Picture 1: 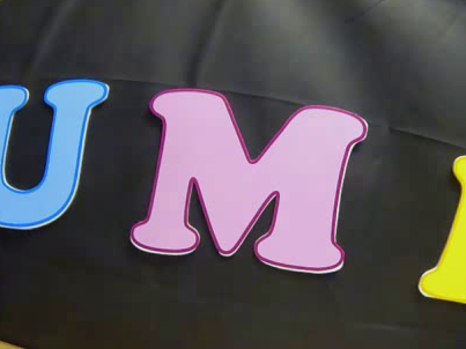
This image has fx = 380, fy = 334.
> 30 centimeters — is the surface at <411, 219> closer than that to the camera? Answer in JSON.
{"result": false}
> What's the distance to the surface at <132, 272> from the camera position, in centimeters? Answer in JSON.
{"result_cm": 57.8}
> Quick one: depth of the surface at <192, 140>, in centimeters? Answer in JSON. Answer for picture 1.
{"result_cm": 56.6}
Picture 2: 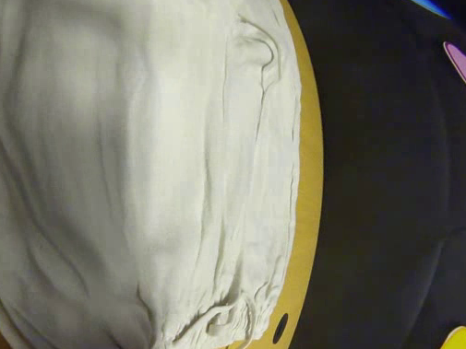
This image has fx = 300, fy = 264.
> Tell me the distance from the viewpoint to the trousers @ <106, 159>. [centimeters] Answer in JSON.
{"result_cm": 11.1}
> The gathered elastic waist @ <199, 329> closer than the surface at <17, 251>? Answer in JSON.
{"result": false}
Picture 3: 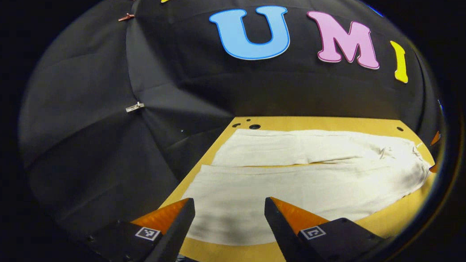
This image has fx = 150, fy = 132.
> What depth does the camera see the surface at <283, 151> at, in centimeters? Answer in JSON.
{"result_cm": 43.2}
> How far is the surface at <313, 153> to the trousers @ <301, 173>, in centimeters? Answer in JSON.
{"result_cm": 13.3}
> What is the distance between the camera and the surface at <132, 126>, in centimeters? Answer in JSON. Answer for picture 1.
{"result_cm": 57.7}
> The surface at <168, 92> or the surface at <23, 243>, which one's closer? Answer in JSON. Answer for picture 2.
{"result": "surface at <23, 243>"}
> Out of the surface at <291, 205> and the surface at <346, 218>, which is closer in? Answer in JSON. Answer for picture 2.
{"result": "surface at <291, 205>"}
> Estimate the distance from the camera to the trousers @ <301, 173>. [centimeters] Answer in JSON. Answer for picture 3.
{"result_cm": 29.4}
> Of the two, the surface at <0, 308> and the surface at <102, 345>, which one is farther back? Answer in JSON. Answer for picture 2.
{"result": "surface at <102, 345>"}
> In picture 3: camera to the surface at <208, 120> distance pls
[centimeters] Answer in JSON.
{"result_cm": 79.0}
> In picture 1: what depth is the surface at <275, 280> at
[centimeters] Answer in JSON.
{"result_cm": 55.3}
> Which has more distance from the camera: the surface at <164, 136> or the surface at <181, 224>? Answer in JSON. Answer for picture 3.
{"result": "surface at <164, 136>"}
